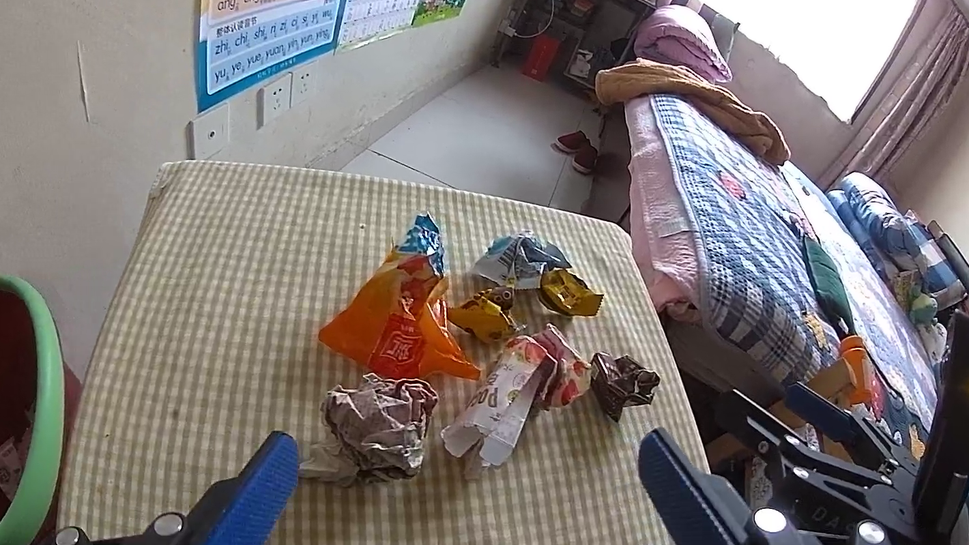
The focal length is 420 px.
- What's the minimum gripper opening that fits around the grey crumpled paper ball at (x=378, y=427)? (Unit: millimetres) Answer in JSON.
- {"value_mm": 61}
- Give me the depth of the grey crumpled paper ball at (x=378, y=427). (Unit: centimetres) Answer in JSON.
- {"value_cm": 22}
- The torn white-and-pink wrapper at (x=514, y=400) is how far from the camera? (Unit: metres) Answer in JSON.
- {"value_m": 0.28}
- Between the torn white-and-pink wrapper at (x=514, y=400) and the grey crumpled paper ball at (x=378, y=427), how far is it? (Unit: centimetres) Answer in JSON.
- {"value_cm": 10}
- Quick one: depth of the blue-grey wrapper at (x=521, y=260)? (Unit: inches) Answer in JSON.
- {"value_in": 15}
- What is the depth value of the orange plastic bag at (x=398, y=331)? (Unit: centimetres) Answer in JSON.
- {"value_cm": 30}
